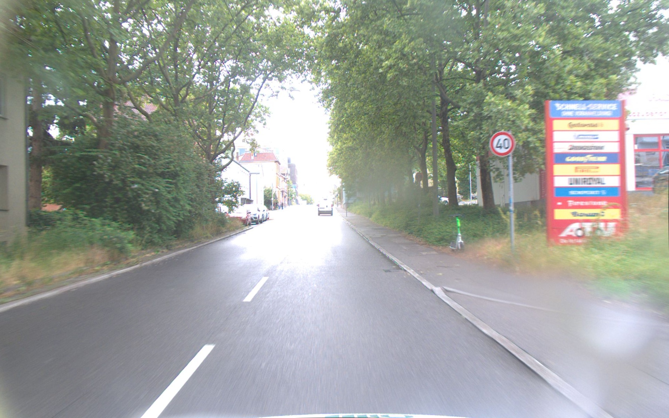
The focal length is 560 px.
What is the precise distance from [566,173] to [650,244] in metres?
3.19

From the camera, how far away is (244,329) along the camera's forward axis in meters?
7.11

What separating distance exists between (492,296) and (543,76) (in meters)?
14.0

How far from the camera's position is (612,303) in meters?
8.23

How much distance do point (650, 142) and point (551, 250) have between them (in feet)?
81.9

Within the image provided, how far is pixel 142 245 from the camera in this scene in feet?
53.3

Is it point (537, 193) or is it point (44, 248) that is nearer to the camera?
point (44, 248)

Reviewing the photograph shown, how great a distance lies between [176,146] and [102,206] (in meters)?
2.95

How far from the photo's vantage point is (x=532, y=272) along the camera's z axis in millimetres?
11653

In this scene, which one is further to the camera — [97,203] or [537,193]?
[537,193]

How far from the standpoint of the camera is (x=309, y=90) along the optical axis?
34.0 metres

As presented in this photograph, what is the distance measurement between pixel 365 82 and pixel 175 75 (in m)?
7.76

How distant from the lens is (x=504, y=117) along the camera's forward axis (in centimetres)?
1711

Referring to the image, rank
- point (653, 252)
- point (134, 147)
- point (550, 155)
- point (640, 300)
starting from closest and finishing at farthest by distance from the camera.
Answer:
point (640, 300) → point (653, 252) → point (550, 155) → point (134, 147)

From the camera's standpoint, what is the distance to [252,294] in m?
9.82

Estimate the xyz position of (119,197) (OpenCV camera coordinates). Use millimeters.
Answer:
(-6216, -215, 15864)

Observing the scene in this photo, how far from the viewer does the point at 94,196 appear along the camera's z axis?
52.6ft

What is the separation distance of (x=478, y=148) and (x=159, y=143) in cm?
1149

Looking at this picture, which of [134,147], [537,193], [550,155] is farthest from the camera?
[537,193]

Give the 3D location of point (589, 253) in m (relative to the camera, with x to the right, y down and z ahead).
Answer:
(4.74, 0.86, 10.69)

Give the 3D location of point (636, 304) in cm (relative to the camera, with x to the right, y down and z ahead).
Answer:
(424, 136, 804)

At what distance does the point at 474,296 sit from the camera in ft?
30.3
